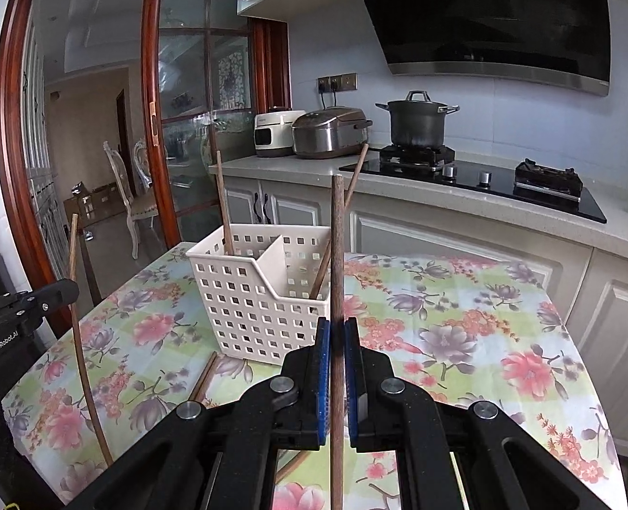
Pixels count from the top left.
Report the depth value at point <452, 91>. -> Roughly 39.5 in from the viewpoint.
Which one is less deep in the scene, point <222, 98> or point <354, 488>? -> Point <354, 488> is nearer the lens.
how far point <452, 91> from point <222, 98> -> Roughly 47.6 in.
